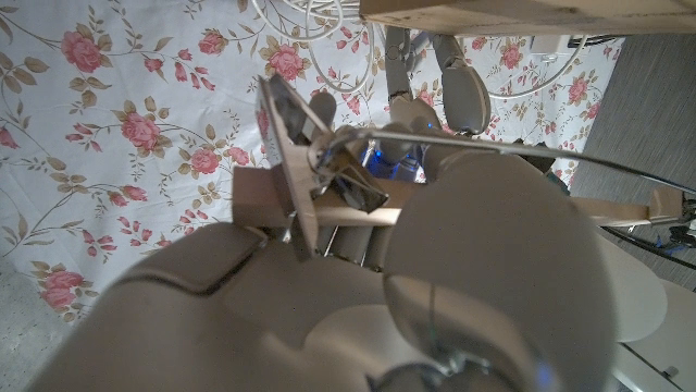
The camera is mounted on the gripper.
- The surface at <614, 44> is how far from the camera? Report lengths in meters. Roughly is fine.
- 0.73 m
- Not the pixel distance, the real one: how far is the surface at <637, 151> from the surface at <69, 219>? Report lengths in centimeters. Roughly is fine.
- 244 cm
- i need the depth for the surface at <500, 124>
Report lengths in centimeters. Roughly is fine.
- 71 cm
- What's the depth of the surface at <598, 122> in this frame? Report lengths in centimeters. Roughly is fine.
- 154 cm
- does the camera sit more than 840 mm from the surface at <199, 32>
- no
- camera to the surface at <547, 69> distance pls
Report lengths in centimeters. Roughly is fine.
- 72 cm
